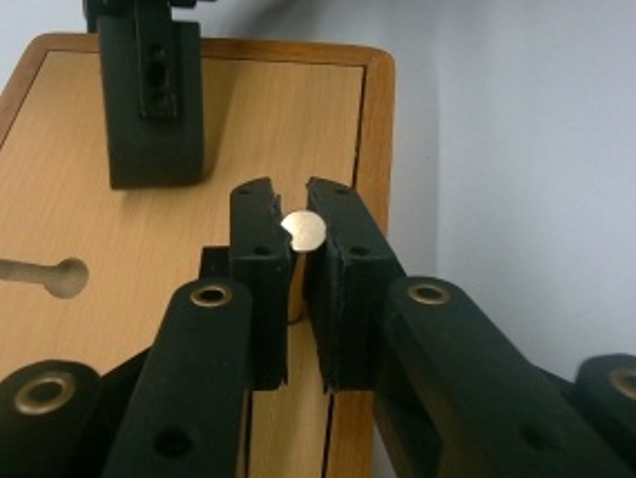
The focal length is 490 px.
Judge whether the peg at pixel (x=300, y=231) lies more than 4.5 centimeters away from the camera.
Yes
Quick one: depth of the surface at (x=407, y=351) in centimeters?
Roughly 7.1 centimeters from the viewpoint.
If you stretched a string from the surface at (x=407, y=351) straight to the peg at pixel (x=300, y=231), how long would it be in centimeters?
Close to 3.2 centimeters.
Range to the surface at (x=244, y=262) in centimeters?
It's about 7.9 centimeters away.
